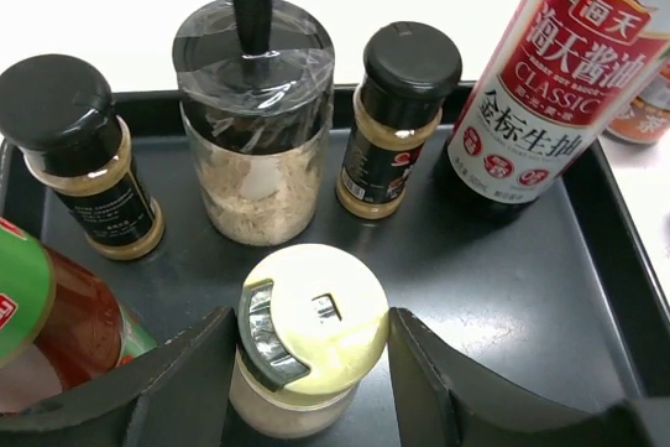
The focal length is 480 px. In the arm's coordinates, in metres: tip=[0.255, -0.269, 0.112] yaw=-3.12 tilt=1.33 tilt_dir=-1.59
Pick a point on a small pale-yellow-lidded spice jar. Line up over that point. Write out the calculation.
Small pale-yellow-lidded spice jar: at (312, 321)
Where the gripper would land: (310, 319)
Gap right in the picture ≈ 0.000 m
Gap up in the picture ≈ -0.004 m
Picture right, in the arm's axes = (cos(yaw), sin(yaw)) = (cos(-3.12), sin(-3.12)) = (-1.000, -0.022)
Picture up, in the arm's axes = (-sin(yaw), cos(yaw)) = (0.022, -1.000)
Move = gap right * picture right + gap up * picture up = 0.000 * (-1.000, -0.022) + (-0.004) * (0.022, -1.000) = (0.000, 0.004) m
New position = tip + move = (0.255, -0.269) + (0.000, 0.004) = (0.255, -0.265) m
Length of the move = sqrt(0.000^2 + 0.004^2) = 0.004 m
Lined up already (within 0.02 m)? 0.004 < 0.02, so yes
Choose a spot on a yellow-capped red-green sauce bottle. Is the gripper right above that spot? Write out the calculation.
Yellow-capped red-green sauce bottle: at (14, 321)
Where the gripper would land: (310, 319)
Gap right in the picture ≈ -0.070 m
Gap up in the picture ≈ -0.014 m
Picture right, in the arm's axes = (cos(yaw), sin(yaw)) = (cos(-3.12), sin(-3.12)) = (-1.000, -0.022)
Picture up, in the arm's axes = (-sin(yaw), cos(yaw)) = (0.022, -1.000)
Move = gap right * picture right + gap up * picture up = -0.070 * (-1.000, -0.022) + (-0.014) * (0.022, -1.000) = (0.070, 0.016) m
New position = tip + move = (0.255, -0.269) + (0.070, 0.016) = (0.325, -0.253) m
Length of the move = sqrt(0.070^2 + 0.016^2) = 0.072 m
Lined up (within 0.02 m)? 0.072 >= 0.02, so no
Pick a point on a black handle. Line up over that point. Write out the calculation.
Black handle: at (254, 9)
Where the gripper would land: (310, 319)
Gap right in the picture ≈ -0.023 m
Gap up in the picture ≈ 0.096 m
Picture right, in the arm's axes = (cos(yaw), sin(yaw)) = (cos(-3.12), sin(-3.12)) = (-1.000, -0.022)
Picture up, in the arm's axes = (-sin(yaw), cos(yaw)) = (0.022, -1.000)
Move = gap right * picture right + gap up * picture up = -0.023 * (-1.000, -0.022) + 0.096 * (0.022, -1.000) = (0.025, -0.095) m
New position = tip + move = (0.255, -0.269) + (0.025, -0.095) = (0.280, -0.364) m
Length of the move = sqrt(0.025^2 + (-0.095)^2) = 0.098 m
Lined up already (within 0.02 m)? 0.098 >= 0.02, so no
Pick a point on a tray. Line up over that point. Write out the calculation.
Tray: at (533, 321)
Where the gripper would land: (310, 319)
Gap right in the picture ≈ 0.135 m
Gap up in the picture ≈ 0.037 m
Picture right, in the arm's axes = (cos(yaw), sin(yaw)) = (cos(-3.12), sin(-3.12)) = (-1.000, -0.022)
Picture up, in the arm's axes = (-sin(yaw), cos(yaw)) = (0.022, -1.000)
Move = gap right * picture right + gap up * picture up = 0.135 * (-1.000, -0.022) + 0.037 * (0.022, -1.000) = (-0.134, -0.040) m
New position = tip + move = (0.255, -0.269) + (-0.134, -0.040) = (0.121, -0.309) m
Length of the move = sqrt((-0.134)^2 + (-0.040)^2) = 0.140 m
Lined up already (within 0.02 m)? 0.140 >= 0.02, so no
